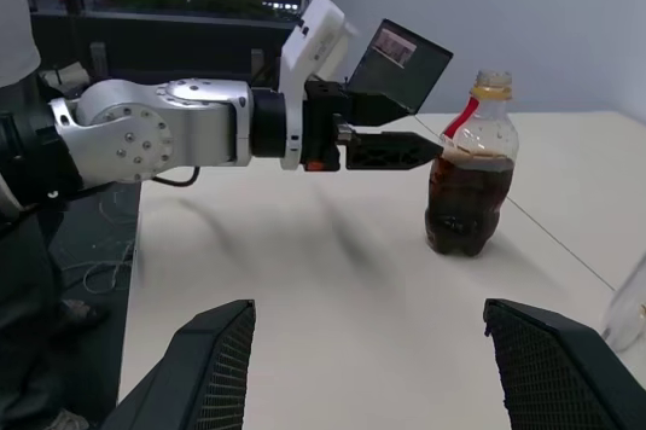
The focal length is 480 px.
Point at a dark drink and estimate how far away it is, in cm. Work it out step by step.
Location: (469, 184)
Opposite edges: (428, 199), (500, 208)
Span in pixels = √((500 − 428)² + (208 − 199)²) = 73 px
Real span ≈ 5.8 cm
Depth = focal length × real span / span in pixels = 480 × 5.8 / 73 = 38.1 cm
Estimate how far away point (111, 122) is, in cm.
30.3
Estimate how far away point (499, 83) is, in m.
0.347
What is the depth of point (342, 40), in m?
0.312
